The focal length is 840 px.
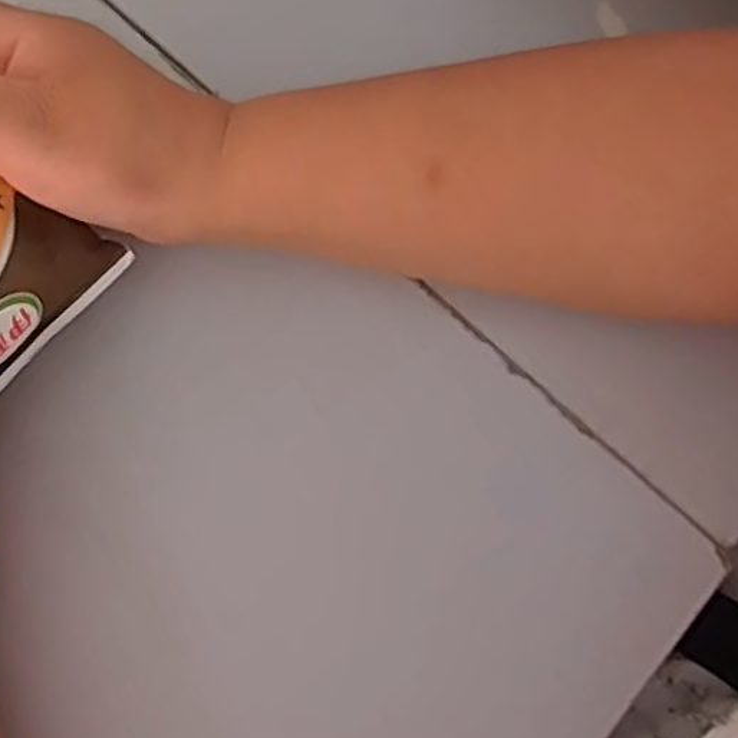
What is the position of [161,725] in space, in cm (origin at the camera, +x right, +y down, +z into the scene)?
(-7.2, 11.4, 31.4)

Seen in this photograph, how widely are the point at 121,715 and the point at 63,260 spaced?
15.2cm

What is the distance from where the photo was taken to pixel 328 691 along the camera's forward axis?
1.101 feet

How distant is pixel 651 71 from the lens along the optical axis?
260 millimetres

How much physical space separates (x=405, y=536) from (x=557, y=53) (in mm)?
183

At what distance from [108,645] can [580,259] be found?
204mm

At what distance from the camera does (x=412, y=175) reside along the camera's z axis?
267 millimetres

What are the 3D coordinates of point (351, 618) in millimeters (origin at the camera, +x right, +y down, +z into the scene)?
(-9, 85, 339)

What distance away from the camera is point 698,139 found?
25.7 cm

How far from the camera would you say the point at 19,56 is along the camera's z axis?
239 mm

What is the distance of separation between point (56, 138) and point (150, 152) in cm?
2.9

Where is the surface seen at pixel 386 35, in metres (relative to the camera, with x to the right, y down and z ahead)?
(0.008, -0.143, 0.341)

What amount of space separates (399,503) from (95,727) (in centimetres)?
12.6

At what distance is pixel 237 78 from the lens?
0.34 m

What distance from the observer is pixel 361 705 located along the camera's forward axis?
1.109 feet

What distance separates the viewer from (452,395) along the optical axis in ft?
1.08

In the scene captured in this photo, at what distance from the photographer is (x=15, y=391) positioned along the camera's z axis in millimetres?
291
